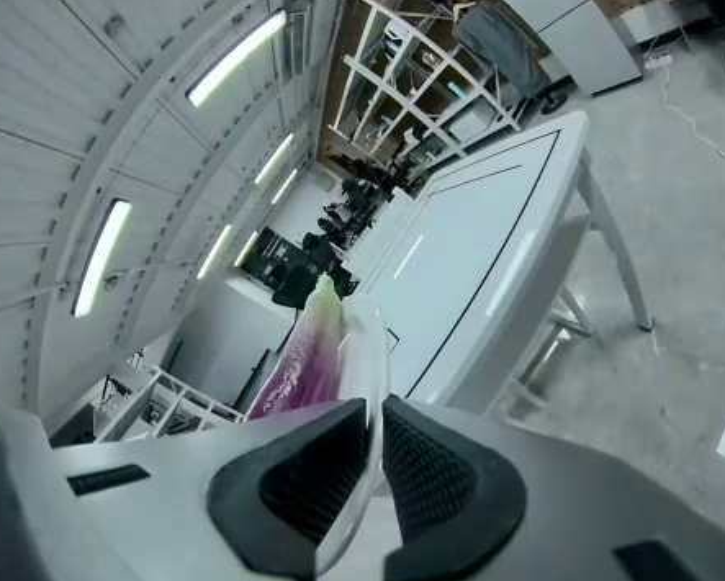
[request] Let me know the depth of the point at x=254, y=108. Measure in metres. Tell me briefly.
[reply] About 2.99 m.
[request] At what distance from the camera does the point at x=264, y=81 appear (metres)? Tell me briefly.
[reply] The camera is 2.75 m from the point at x=264, y=81.
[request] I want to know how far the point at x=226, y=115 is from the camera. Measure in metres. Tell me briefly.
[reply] 2.66 m from the camera.
